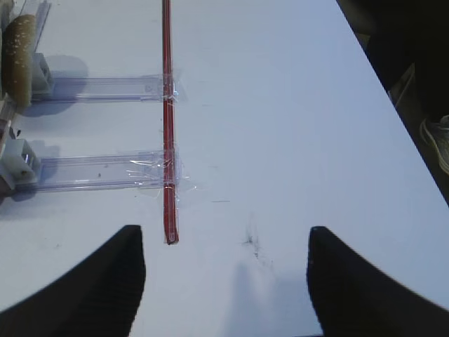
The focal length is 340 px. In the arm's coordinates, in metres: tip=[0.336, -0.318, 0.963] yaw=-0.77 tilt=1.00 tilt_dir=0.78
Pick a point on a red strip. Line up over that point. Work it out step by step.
Red strip: at (168, 119)
Where the gripper would land: (215, 334)
Gap right in the image: about -0.058 m
Gap up in the image: about 0.212 m
Image right, in the arm's axes = (cos(yaw), sin(yaw)) = (cos(-0.77), sin(-0.77)) = (0.718, -0.696)
Image up, in the arm's axes = (-sin(yaw), cos(yaw)) = (0.696, 0.718)
Move = gap right * image right + gap up * image up = -0.058 * (0.718, -0.696) + 0.212 * (0.696, 0.718) = (0.106, 0.193) m
Goal = tip + move = (0.336, -0.318) + (0.106, 0.193) = (0.442, -0.125) m
Distance to move = sqrt(0.106^2 + 0.193^2) = 0.220 m
Lined up already (within 0.02 m)? 0.220 >= 0.02, so no
